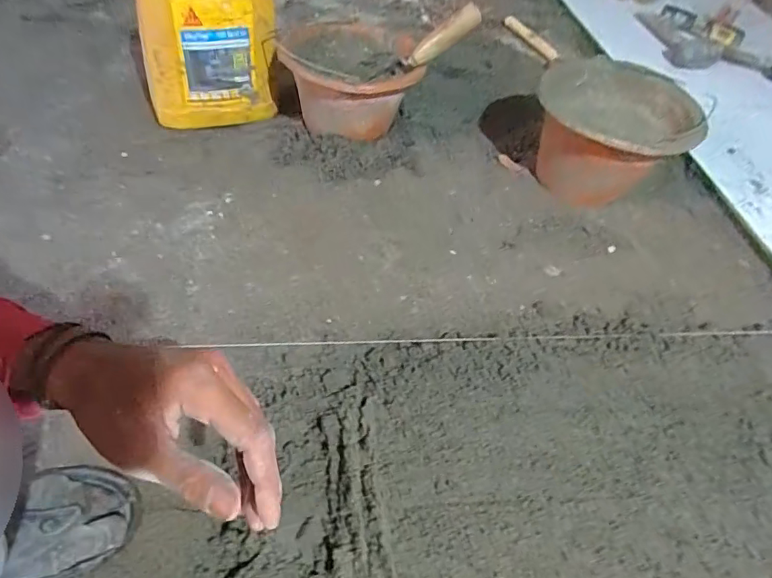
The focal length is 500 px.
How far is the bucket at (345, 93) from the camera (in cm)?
92.2
